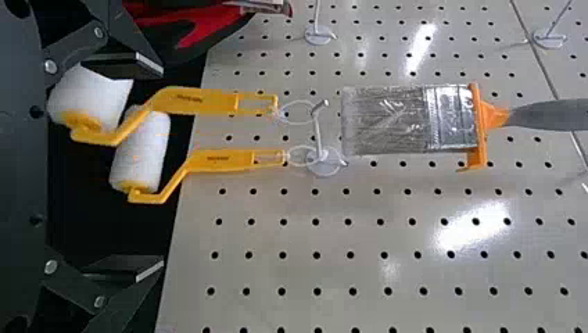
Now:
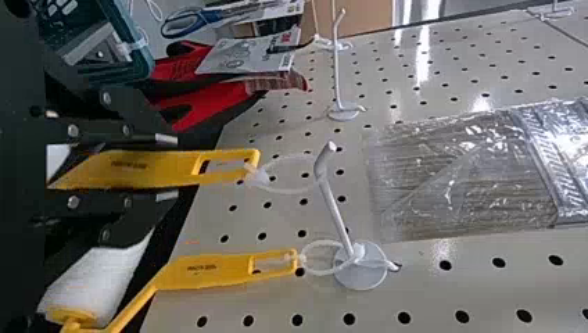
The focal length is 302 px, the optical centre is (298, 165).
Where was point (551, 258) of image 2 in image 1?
[430, 162]
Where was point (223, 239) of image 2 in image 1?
[228, 138]
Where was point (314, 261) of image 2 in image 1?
[295, 158]
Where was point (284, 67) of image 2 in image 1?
[278, 1]
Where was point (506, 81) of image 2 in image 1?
[447, 26]
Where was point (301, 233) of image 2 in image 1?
[285, 138]
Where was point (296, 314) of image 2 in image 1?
[283, 188]
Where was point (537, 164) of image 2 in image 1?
[427, 122]
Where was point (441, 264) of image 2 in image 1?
[371, 163]
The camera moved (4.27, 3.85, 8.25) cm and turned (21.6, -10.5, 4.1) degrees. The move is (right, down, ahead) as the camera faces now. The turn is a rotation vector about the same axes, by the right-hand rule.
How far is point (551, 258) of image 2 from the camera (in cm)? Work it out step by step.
Match in image 1: (430, 162)
Lens distortion: small
With the camera's turn undone = (430, 162) rotated by (-21.6, 10.5, -4.1) degrees = (519, 274)
Shift in x = 519 - 551 = -32 px
Pixels from centre = 519 - 298 = 221 px
Depth = (focal length · move right - pixels from centre · move ahead) / shift = (302 · 4.27 - 221 · 8.25) / (-32) = (1289.54 - 1823.25) / (-32) = -533.71 / (-32) = 16.7 cm
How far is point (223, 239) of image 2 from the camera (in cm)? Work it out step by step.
Match in image 1: (228, 138)
Lens distortion: small
With the camera's turn undone = (228, 138) rotated by (-21.6, 10.5, -4.1) degrees = (286, 257)
Shift in x = 286 - 223 = 63 px
Pixels from centre = 286 - 298 = -12 px
Depth = (focal length · move right - pixels from centre · move ahead) / shift = (302 · 4.27 - (-12) · 8.25) / 63 = (1289.54 - (-99)) / 63 = 1388.54 / 63 = 22.0 cm
